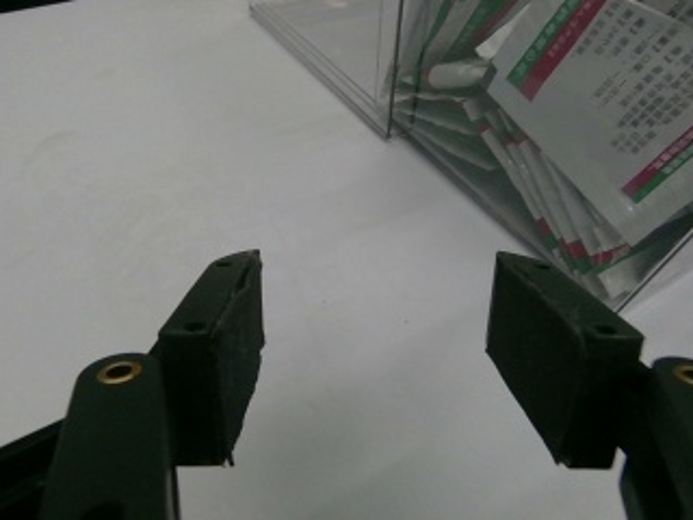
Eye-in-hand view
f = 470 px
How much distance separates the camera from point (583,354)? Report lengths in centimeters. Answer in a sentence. Looking through the camera, point (583,354) is about 7.1cm away.
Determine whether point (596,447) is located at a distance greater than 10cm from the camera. no
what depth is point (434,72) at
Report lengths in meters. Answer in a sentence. From the viewpoint of this photo, point (434,72) is 0.217m away.
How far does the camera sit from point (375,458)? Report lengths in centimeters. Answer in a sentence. Point (375,458) appears at a camera distance of 14.7cm.
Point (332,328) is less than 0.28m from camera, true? yes
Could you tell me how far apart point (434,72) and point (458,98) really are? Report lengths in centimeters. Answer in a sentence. Point (434,72) and point (458,98) are 2.0cm apart.
